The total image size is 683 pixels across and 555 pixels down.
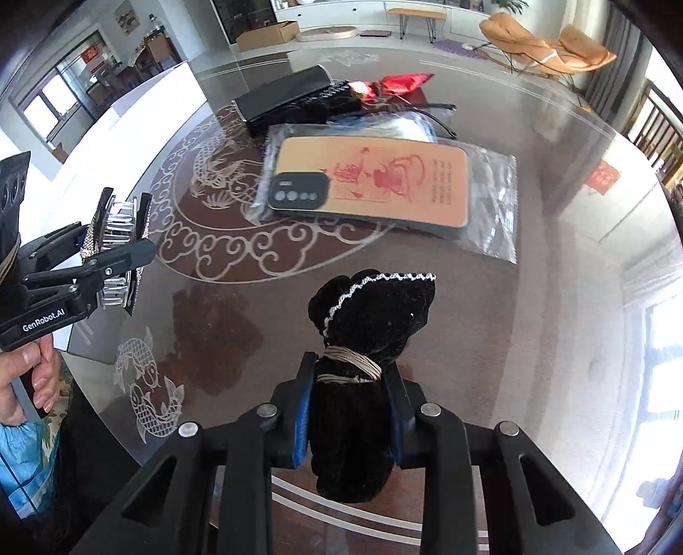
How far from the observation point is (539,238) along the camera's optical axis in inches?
6.65

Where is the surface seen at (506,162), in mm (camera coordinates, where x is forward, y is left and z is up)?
(197, -156, 127)

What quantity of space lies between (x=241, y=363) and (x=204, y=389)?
3.8 cm

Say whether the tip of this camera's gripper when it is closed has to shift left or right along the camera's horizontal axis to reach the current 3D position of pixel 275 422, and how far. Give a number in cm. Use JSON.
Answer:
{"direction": "left", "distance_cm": 2.3}

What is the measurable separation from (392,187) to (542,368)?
0.167 m

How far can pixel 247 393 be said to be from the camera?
15.9cm

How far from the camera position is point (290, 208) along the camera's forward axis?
7.46 inches

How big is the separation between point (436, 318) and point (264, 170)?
7.22 inches

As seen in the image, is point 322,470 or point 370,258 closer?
point 322,470

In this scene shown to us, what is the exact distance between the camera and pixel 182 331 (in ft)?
0.591

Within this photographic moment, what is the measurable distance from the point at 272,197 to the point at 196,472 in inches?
7.50

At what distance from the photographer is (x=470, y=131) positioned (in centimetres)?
21.8

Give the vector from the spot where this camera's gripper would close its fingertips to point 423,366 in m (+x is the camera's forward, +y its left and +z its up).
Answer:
(0.022, -0.047, -0.008)

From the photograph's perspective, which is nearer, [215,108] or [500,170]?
[500,170]

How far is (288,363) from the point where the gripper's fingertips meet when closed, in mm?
51

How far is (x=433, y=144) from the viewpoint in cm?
17.0

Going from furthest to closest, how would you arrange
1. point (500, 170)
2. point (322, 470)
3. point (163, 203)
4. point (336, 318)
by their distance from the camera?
1. point (163, 203)
2. point (500, 170)
3. point (336, 318)
4. point (322, 470)

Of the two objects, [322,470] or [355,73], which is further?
[355,73]

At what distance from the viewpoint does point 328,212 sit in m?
0.185

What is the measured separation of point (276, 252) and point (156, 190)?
0.716 ft

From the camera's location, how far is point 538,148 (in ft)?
0.669

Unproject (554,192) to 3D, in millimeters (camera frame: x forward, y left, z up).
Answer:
(182, -205, 99)

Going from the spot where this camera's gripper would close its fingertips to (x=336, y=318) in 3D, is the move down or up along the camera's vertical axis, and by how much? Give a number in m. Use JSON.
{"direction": "up", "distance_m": 0.026}

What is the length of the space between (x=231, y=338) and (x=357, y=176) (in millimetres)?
148

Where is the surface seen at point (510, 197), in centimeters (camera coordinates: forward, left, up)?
(18.5, -14.4, 8.4)

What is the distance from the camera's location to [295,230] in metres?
0.196

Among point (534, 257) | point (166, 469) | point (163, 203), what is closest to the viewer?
point (166, 469)
